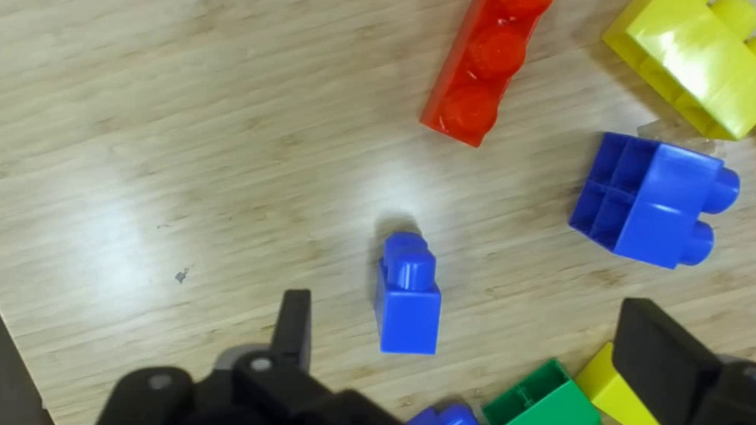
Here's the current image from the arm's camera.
- If a loop walks image rows from top to bottom, which of the blue toy near (654, 184) or the yellow brick near (675, 36) does it hit first? Return JSON.
- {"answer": "the yellow brick"}
- Suppose the photo fades out column by column, beginning on the right. Is the yellow brick near (675, 36) gone before the middle of the picture? Return JSON.
- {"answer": "yes"}
